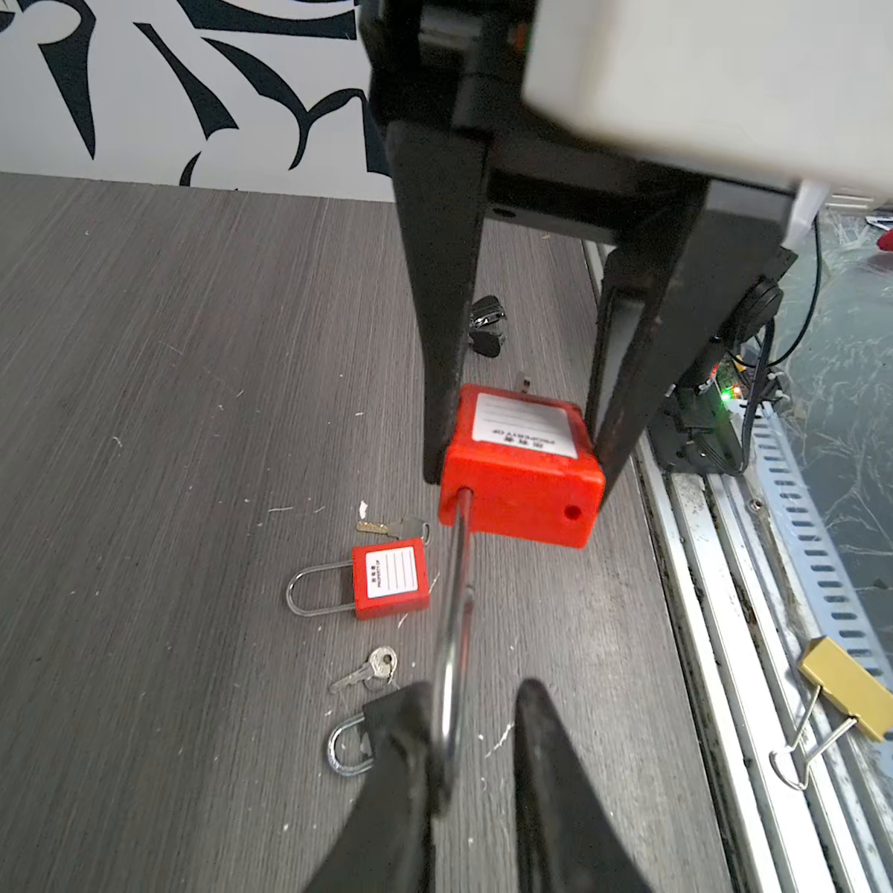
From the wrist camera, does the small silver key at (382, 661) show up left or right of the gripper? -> left
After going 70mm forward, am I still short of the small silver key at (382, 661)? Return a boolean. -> true
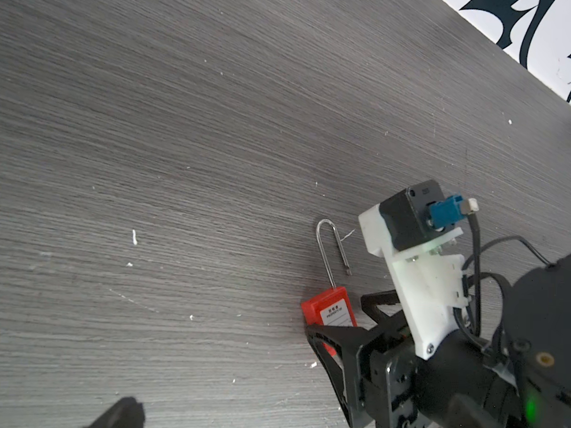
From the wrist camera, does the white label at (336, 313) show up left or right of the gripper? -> right
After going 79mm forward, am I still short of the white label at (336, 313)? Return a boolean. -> true
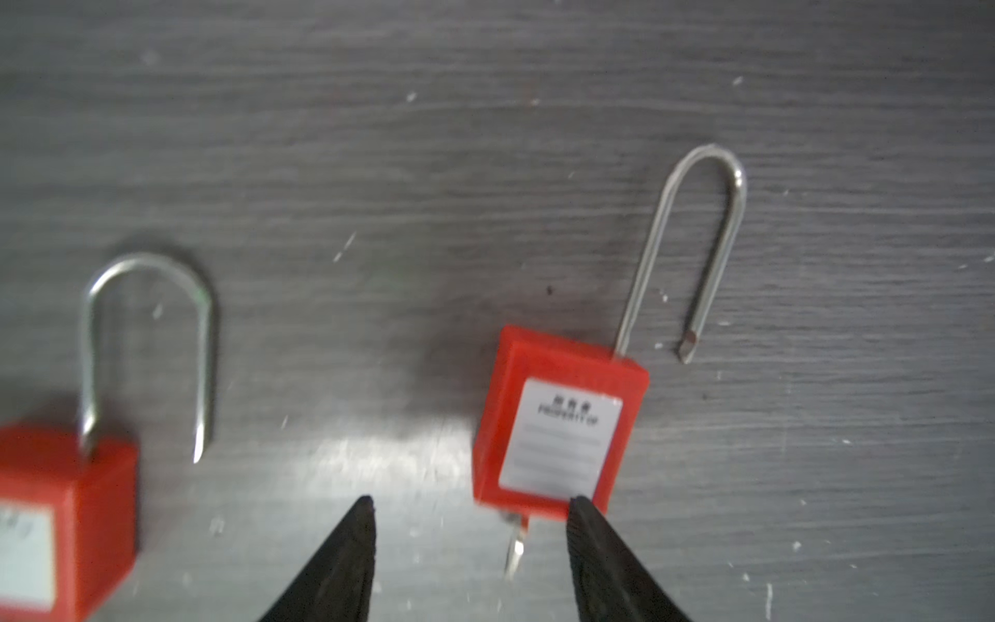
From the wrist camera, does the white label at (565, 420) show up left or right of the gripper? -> right
